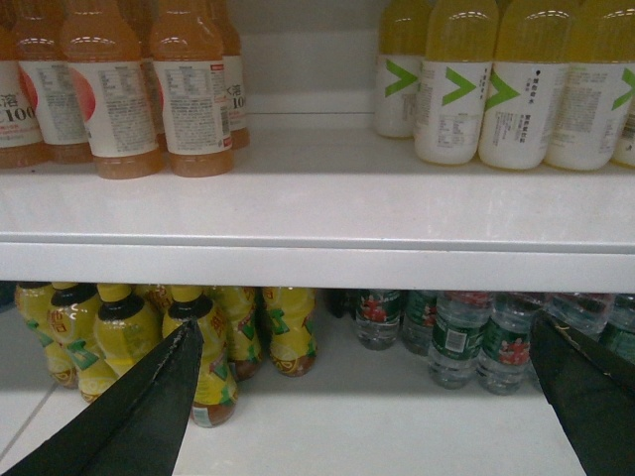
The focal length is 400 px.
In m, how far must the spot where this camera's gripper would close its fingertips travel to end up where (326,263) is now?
0.179

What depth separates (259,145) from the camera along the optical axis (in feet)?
1.644

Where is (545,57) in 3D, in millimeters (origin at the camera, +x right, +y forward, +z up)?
(196, 352, 171)

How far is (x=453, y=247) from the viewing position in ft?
0.914

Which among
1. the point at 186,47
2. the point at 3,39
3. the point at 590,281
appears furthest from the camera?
the point at 3,39

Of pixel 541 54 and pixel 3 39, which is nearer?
pixel 541 54

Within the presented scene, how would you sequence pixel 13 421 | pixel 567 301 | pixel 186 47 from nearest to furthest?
pixel 186 47 < pixel 567 301 < pixel 13 421

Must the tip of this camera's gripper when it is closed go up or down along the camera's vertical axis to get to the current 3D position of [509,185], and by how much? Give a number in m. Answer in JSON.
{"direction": "up", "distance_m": 0.081}

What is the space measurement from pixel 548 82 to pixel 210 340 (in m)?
0.413

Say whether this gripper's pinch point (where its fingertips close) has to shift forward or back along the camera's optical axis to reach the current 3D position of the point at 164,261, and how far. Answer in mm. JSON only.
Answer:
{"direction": "forward", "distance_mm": 183}

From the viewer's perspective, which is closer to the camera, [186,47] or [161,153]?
[186,47]

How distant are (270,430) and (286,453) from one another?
3.7 cm

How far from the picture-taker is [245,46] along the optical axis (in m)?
0.529

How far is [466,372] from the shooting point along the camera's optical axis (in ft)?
1.718

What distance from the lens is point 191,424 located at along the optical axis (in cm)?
49.6

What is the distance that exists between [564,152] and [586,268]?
172 mm

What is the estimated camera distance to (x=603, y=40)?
1.130 ft

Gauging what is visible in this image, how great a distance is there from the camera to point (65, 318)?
43.3 cm

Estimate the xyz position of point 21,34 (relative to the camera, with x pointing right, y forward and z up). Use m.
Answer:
(-0.297, 0.386, 0.210)

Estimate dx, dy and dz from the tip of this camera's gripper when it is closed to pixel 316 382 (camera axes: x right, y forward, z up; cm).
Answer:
(-2.2, 45.4, -16.5)

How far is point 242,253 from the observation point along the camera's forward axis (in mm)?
279

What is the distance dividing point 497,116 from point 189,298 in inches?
14.08

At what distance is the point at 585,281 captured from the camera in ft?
0.917

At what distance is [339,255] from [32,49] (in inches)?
14.69

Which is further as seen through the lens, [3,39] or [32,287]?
[32,287]

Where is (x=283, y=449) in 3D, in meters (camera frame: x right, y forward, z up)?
(-0.050, 0.469, -0.239)

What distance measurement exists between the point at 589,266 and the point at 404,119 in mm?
298
